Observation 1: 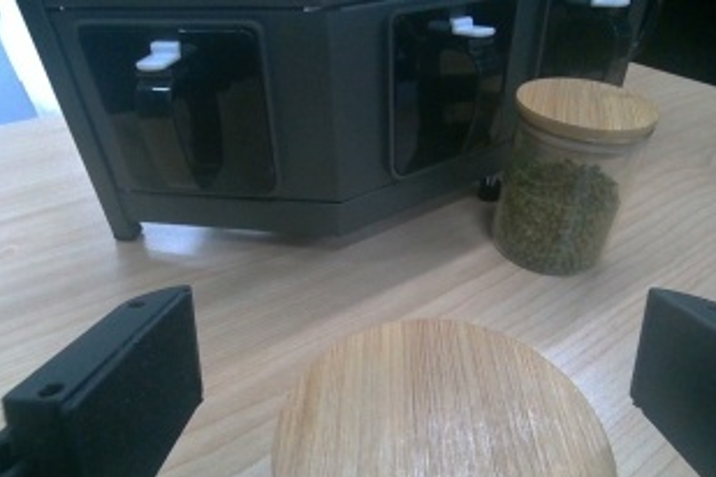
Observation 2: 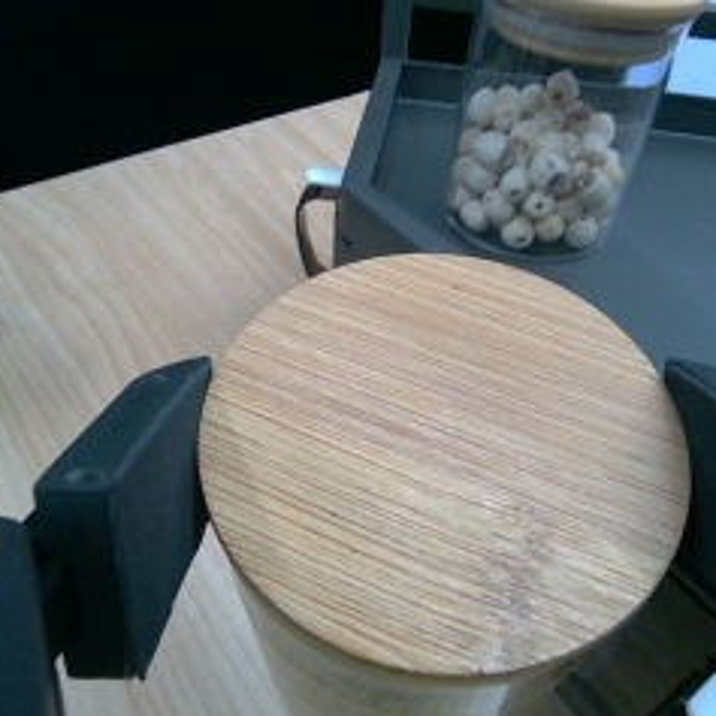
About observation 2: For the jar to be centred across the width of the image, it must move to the left.
